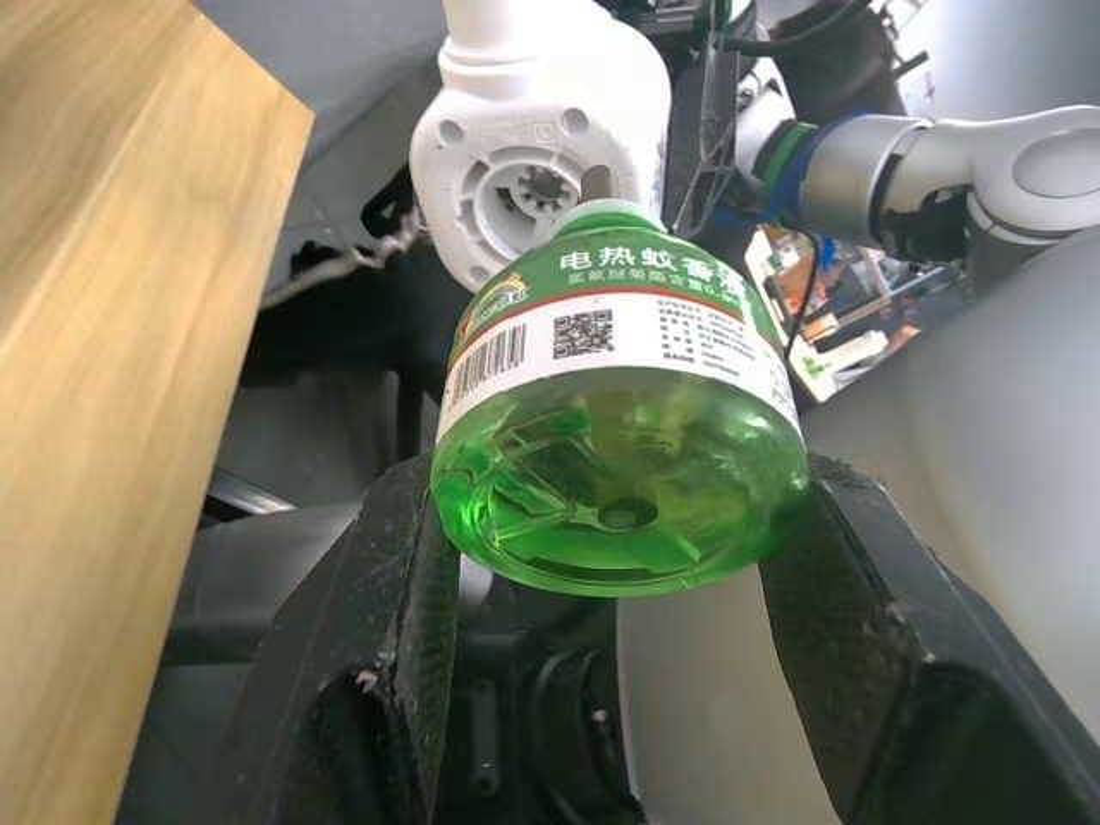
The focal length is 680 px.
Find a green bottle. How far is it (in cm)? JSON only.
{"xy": [621, 454], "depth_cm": 7.0}
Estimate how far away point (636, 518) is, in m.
0.078
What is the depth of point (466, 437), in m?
0.071
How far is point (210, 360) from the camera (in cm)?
35.9
